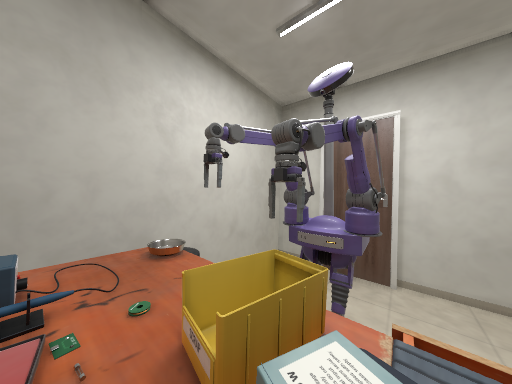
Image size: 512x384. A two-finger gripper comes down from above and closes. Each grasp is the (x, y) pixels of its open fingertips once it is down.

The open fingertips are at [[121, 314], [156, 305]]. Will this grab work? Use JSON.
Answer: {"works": true}

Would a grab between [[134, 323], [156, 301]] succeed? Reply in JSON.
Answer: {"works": false, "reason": "slips"}

